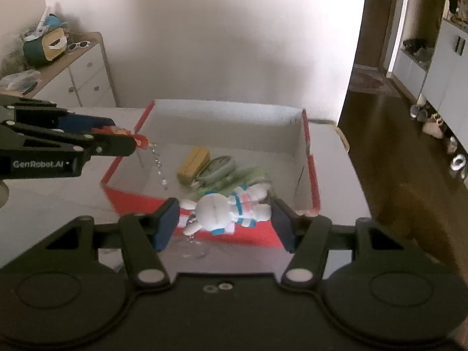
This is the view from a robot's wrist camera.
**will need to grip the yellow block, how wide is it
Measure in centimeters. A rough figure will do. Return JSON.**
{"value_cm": 4}

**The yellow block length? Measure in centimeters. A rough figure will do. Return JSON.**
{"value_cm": 8}

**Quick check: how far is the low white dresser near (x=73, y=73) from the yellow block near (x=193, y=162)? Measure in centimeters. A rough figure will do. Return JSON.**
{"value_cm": 84}

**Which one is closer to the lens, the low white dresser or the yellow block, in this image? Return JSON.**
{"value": "yellow block"}

